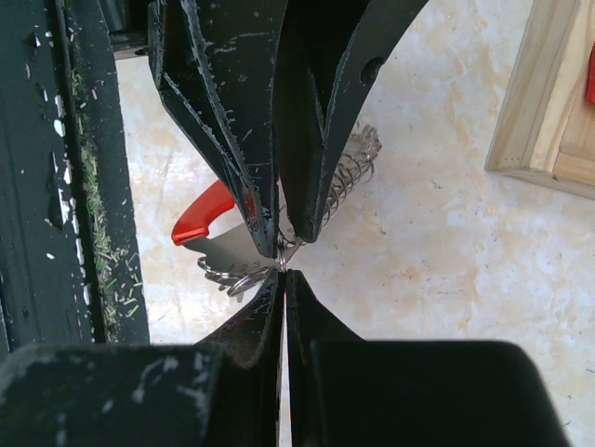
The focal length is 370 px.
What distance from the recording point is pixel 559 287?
0.953ft

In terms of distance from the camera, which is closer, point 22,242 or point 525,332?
point 22,242

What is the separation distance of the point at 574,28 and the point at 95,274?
36.9cm

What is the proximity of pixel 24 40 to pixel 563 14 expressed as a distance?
35.9cm

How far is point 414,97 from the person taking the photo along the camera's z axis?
0.268 metres

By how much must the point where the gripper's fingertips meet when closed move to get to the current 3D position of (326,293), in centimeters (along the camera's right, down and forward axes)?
(2.7, 3.2, 13.5)

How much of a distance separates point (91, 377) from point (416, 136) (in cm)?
27.5

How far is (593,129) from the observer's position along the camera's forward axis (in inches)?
10.67

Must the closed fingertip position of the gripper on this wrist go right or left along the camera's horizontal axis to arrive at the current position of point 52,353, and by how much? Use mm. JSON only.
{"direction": "left", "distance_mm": 19}

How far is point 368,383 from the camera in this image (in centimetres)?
3.2

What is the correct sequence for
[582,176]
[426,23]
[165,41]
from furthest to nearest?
[426,23]
[582,176]
[165,41]

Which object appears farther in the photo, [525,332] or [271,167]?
[525,332]

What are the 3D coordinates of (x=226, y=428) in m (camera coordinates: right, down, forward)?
(-0.006, 0.018, 0.033)

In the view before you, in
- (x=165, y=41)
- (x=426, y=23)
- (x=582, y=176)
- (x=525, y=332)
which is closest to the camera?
(x=165, y=41)

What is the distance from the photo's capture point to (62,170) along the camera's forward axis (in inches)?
10.41

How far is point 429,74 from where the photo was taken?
0.267 m

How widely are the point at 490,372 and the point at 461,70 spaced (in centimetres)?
28.7

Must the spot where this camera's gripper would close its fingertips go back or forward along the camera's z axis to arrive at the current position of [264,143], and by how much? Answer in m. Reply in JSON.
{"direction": "back", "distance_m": 0.043}

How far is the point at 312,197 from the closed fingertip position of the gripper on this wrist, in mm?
35

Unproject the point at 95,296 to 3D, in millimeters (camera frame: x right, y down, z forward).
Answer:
(-159, 55, 285)

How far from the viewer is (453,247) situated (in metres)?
0.283

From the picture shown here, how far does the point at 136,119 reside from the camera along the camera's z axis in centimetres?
26.3

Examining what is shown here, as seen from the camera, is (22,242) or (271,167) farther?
(22,242)

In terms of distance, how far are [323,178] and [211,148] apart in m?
0.049

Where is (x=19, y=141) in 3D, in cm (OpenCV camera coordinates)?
(-20.1, -6.2, 26.0)

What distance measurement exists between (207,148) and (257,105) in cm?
5.8

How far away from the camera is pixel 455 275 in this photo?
0.286m
